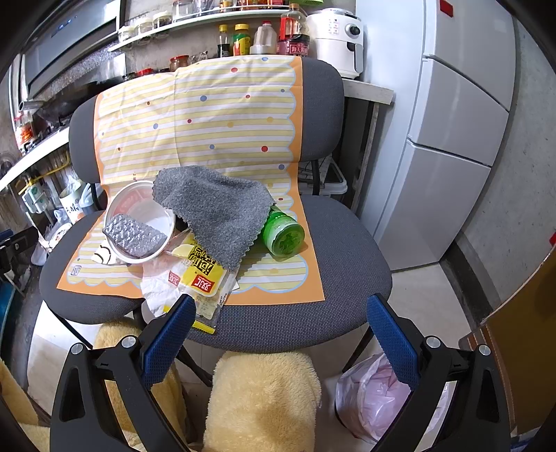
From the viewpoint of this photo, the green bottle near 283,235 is 0.343m away.
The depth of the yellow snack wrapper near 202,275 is 0.294m.
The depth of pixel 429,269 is 0.916m.
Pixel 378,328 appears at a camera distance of 0.093m.
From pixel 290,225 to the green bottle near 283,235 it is 0.019m.
